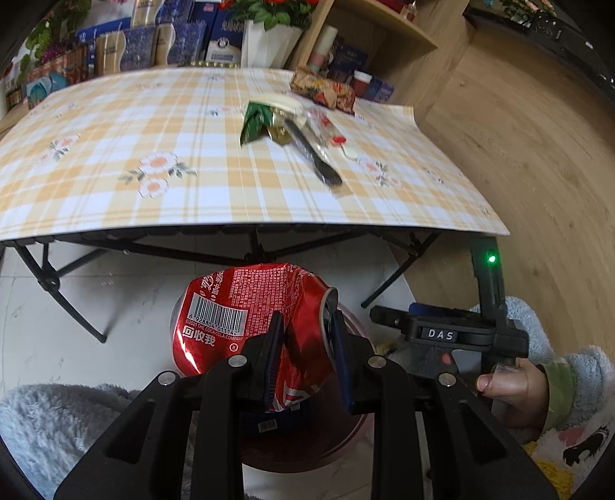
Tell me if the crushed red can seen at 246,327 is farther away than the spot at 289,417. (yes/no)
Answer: No
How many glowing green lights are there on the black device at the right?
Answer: There is one glowing green light.
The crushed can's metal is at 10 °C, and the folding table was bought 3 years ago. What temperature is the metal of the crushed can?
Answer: 10 °C
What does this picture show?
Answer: A black gripper holds a crushed red can above a round bin, in front of a folding table with a plaid, flowered cloth.
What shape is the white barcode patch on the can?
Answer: Rectangular
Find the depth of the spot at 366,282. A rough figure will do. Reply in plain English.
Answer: The z-distance from the camera to the spot at 366,282 is 0.86 m.
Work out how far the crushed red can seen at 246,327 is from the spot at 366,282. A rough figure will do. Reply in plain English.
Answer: The Euclidean distance from the crushed red can seen at 246,327 to the spot at 366,282 measures 0.77 m.
